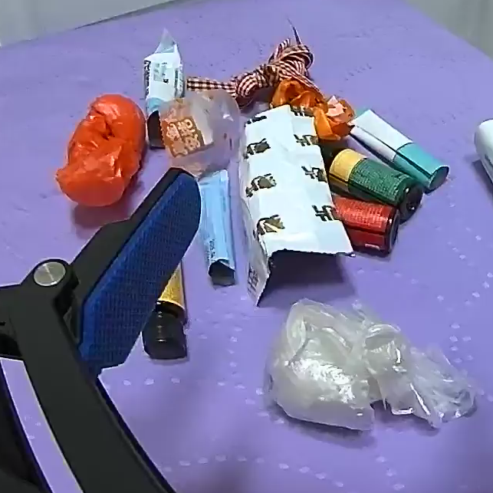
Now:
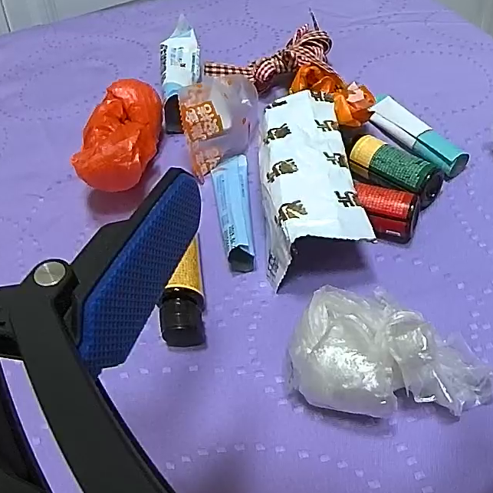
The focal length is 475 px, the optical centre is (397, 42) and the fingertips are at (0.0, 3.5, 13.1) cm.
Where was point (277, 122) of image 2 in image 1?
[257, 137]
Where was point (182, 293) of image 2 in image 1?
[164, 306]
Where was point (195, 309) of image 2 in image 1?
[176, 322]
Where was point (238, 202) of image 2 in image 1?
[218, 216]
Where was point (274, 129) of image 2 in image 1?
[254, 144]
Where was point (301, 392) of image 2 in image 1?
[280, 405]
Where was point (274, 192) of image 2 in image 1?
[253, 207]
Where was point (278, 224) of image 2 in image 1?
[257, 238]
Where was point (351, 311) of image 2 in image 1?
[328, 324]
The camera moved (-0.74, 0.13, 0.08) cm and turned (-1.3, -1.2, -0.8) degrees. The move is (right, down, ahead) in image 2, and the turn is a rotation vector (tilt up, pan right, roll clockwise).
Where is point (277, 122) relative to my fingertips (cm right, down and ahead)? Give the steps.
Match in image 1: (257, 137)
Lens distortion: too large to triangulate
Estimated depth ≈ 25.5 cm
Right of the camera ≈ -6.6 cm
Down from the camera ≈ 4.5 cm
Offset = (right, down, depth) − fingertips = (-6.6, 4.5, 25.5) − (0.0, 3.5, 13.1) = (-6.6, 1.0, 12.4) cm
If I closed now, would that point be between the fingertips? no
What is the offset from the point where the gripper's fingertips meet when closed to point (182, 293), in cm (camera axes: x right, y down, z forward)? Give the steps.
Match in image 1: (164, 306)
Lens distortion: too large to triangulate
Estimated depth ≈ 17.3 cm
Right of the camera ≈ -9.5 cm
Down from the camera ≈ 11.2 cm
Offset = (right, down, depth) − fingertips = (-9.5, 11.2, 17.3) − (0.0, 3.5, 13.1) = (-9.5, 7.7, 4.2) cm
If I closed now, would that point be between the fingertips? no
